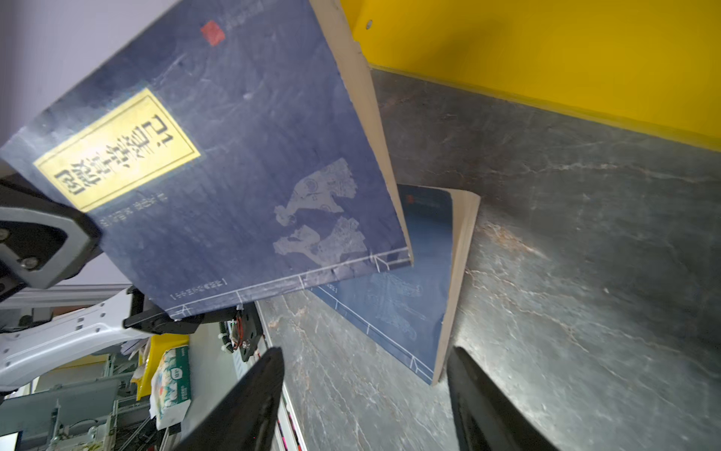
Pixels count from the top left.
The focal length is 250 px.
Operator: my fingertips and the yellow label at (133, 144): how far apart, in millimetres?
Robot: Close to 137 mm.
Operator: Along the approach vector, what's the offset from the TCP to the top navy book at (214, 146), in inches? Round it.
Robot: The top navy book at (214, 146): 2 in.
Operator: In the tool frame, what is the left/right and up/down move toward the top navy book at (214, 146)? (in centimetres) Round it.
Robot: Shift 6 cm left and 6 cm up.
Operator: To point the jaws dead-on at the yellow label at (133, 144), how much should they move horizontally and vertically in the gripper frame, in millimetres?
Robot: It's 106 mm left and 63 mm up.
